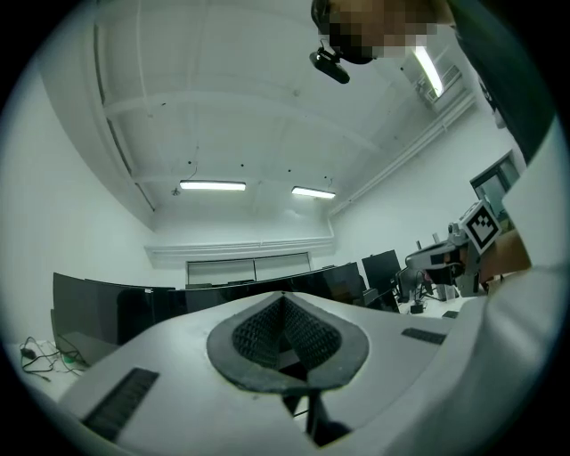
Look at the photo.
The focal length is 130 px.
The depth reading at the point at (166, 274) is 2.78 m.
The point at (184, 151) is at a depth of 2.04 m.
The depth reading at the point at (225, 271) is 3.60 m.
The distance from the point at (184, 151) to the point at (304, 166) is 2.63 m.
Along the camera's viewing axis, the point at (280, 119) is 1.97 m out.
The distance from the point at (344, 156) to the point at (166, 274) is 5.51 m.
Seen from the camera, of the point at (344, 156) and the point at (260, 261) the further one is the point at (260, 261).
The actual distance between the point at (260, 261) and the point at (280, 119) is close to 3.66 m.
